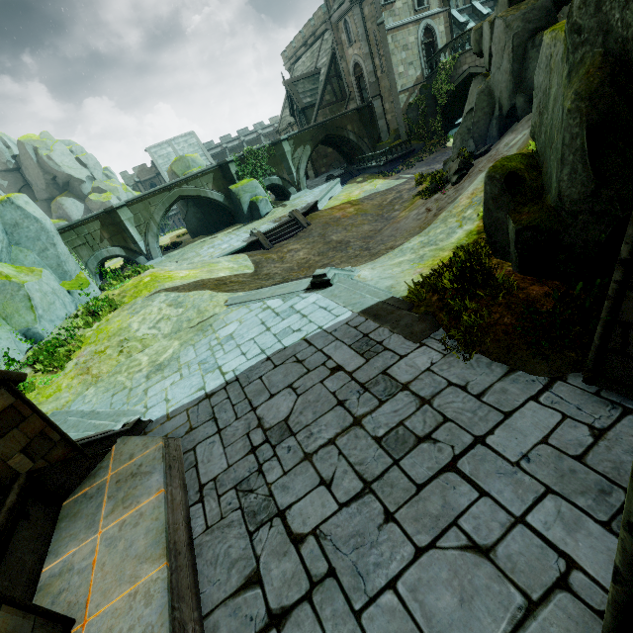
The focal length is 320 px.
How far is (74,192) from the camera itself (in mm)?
48312

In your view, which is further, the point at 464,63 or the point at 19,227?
the point at 464,63

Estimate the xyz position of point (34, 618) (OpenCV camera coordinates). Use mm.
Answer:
(-2849, 3049, 3193)

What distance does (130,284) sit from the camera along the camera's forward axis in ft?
51.0

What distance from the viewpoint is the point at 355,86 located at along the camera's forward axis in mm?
32125

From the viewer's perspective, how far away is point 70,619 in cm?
345

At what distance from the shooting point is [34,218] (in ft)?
47.3

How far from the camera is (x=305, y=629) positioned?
2969mm

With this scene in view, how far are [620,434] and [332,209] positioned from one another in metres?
21.8

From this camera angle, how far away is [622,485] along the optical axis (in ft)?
9.96

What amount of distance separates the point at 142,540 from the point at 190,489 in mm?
892

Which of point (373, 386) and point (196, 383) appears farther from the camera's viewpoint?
point (196, 383)

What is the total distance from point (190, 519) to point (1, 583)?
6.99ft

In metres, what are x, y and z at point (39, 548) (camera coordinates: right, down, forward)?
(-3.87, 3.24, 4.42)

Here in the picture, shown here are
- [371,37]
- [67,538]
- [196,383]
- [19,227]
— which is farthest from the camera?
[371,37]

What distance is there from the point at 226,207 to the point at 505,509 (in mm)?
28471

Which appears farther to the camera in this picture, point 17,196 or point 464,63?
point 464,63

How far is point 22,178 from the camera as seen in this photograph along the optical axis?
48094 millimetres

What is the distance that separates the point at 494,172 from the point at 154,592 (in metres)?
8.28

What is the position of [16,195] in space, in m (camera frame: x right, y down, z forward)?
(-13.49, -5.44, 14.22)

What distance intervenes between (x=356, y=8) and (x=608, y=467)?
36.9 metres

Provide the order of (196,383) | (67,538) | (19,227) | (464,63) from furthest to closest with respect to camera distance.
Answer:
(464,63)
(19,227)
(196,383)
(67,538)

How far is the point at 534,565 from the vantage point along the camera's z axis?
9.13 feet
